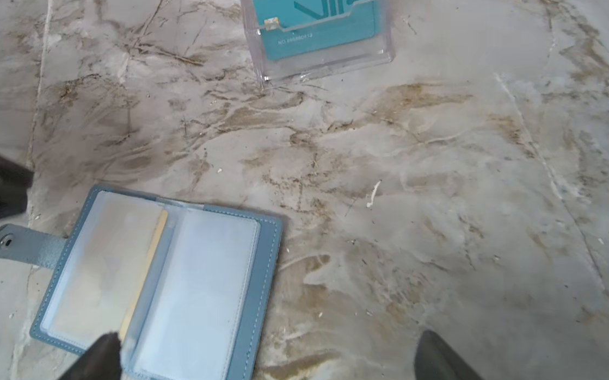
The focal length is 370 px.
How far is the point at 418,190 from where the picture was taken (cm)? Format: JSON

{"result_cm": 24.0}

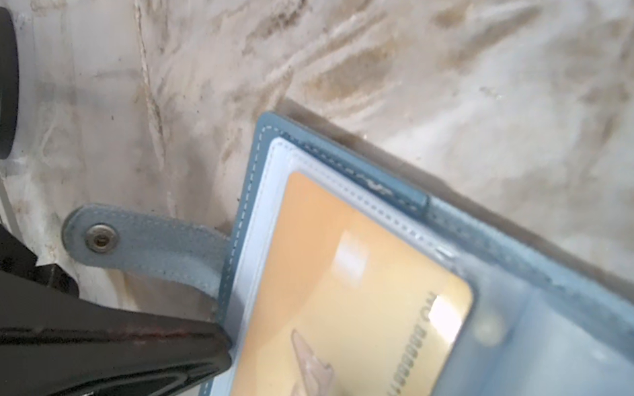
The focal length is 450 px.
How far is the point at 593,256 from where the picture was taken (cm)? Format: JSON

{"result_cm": 7.6}

